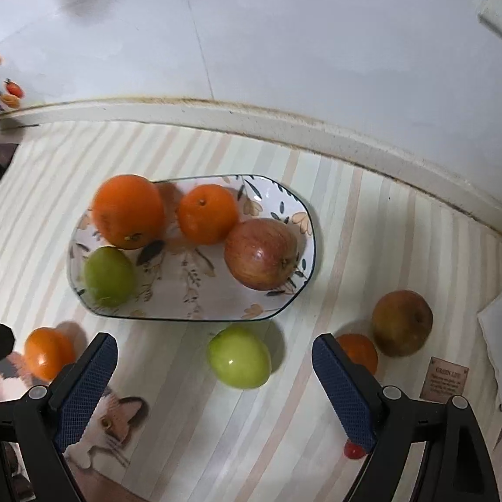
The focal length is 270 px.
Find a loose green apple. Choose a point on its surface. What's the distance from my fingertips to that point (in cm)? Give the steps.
Where the fingertips would meet: at (214, 337), depth ≈ 12.9 cm
Loose green apple: at (239, 355), depth ≈ 21.4 cm
Ahead = object depth − fingertip depth = 21.4 − 12.9 = 8.5 cm
Right of the fingertips ≈ 2.1 cm
Down from the fingertips ≈ 4.0 cm
Total distance = √(ahead² + right² + down²) = √(8.5² + 2.1² + 4.0²) = 9.6 cm
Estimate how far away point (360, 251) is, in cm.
26.5
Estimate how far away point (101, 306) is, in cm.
26.9
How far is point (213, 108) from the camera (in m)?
0.309
